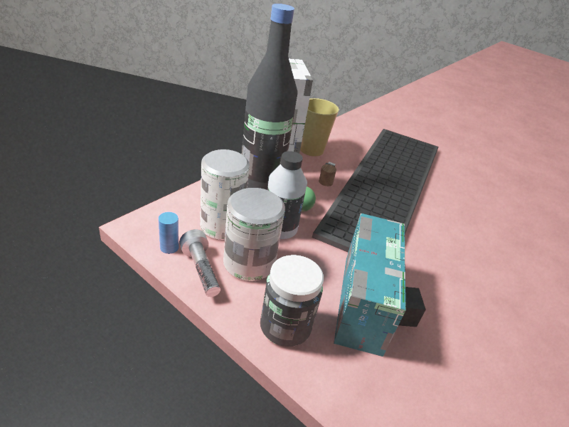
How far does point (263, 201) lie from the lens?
55.5 cm

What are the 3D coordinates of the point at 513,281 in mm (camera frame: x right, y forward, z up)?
(354, 666, -105)

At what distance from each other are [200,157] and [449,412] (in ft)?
6.89

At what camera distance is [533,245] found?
0.74 m

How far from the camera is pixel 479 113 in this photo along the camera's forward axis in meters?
1.18

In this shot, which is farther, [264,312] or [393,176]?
[393,176]

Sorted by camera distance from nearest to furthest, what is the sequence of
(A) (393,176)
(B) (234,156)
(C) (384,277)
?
(C) (384,277) → (B) (234,156) → (A) (393,176)

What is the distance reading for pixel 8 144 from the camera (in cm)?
224.7

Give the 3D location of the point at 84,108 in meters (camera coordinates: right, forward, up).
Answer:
(-1.229, 2.655, 0.646)

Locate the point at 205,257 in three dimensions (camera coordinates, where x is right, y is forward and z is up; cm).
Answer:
(-10.5, 57.7, -5.9)

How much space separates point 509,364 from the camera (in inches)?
21.42

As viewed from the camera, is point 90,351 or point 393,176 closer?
point 393,176

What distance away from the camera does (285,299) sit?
0.47 metres

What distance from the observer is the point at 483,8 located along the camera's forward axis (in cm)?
245.1

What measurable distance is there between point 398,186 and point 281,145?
0.846ft

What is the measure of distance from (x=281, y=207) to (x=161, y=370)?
3.494ft

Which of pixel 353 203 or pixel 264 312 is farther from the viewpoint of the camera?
pixel 353 203

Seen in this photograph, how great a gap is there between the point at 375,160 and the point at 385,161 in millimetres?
20

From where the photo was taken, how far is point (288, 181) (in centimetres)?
60.9

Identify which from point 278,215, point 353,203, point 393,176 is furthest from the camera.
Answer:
point 393,176

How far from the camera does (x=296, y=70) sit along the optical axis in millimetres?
725

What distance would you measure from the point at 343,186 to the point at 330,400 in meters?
0.42

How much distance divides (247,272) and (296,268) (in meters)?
0.11
